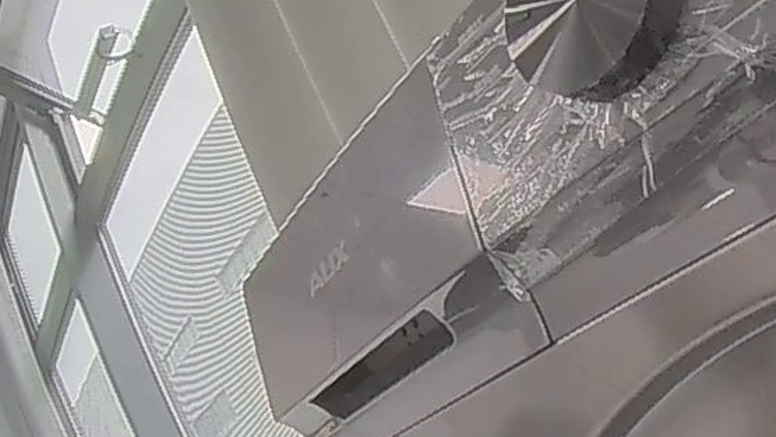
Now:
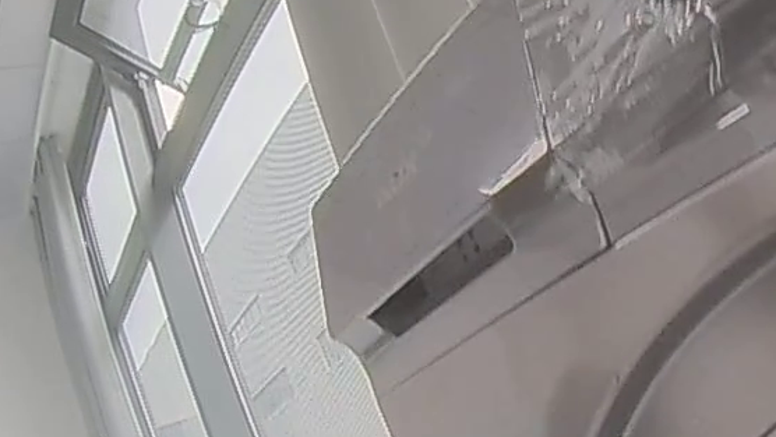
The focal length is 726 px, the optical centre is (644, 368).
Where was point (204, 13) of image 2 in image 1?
[116, 43]
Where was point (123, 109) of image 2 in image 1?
[40, 146]
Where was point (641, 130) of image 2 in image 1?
[576, 232]
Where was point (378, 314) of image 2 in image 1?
[322, 398]
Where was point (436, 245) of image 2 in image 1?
[376, 333]
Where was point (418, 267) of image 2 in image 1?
[359, 355]
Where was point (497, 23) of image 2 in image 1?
[420, 109]
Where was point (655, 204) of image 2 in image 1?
[596, 302]
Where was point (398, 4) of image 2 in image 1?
[313, 31]
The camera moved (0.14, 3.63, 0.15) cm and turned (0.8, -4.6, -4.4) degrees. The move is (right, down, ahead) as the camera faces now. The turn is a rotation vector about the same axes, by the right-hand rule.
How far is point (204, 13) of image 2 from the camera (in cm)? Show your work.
Same point in image 1: (116, 43)
Lens distortion: too large to triangulate
Depth ~ 183.2 cm
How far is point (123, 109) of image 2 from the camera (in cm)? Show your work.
Same point in image 1: (40, 146)
Lens distortion: too large to triangulate
Depth ~ 236.1 cm
